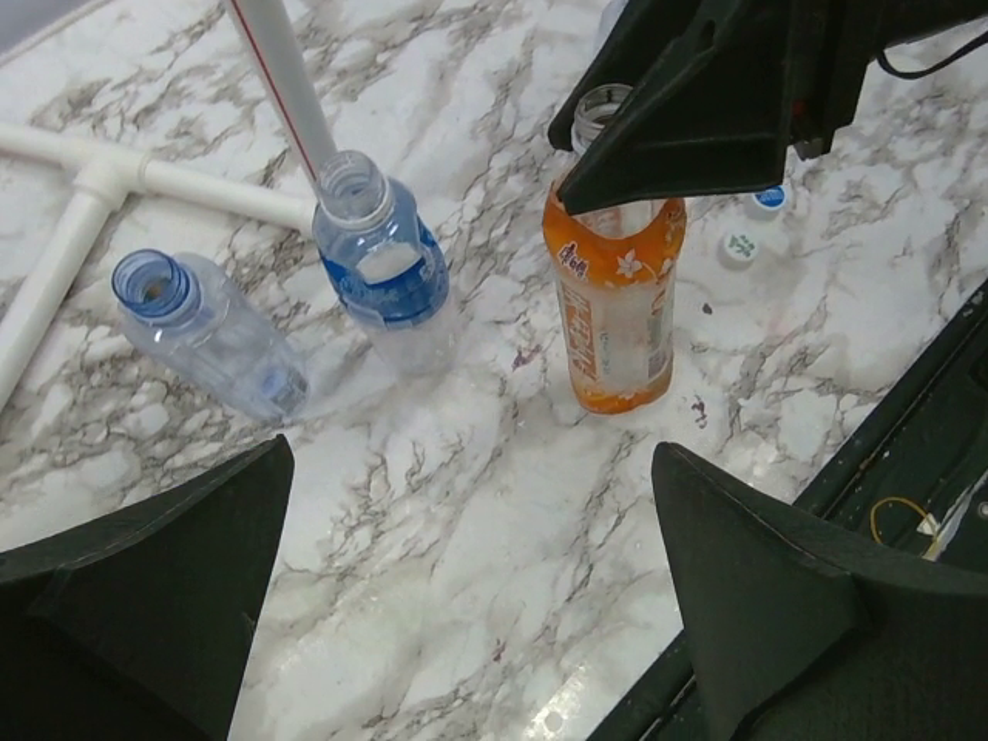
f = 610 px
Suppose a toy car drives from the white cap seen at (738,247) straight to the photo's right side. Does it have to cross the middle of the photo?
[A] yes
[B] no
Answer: [B]
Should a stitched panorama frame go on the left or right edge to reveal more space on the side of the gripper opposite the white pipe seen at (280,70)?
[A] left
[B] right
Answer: [B]
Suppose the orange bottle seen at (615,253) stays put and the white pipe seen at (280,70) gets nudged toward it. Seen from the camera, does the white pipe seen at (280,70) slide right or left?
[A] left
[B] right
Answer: [B]
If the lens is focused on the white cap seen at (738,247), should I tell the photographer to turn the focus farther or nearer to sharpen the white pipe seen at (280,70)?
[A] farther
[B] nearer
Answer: [B]
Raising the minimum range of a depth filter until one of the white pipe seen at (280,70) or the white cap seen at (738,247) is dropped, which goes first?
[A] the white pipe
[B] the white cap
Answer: [A]
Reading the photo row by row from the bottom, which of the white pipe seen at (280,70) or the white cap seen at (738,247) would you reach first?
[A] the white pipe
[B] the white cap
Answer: [B]
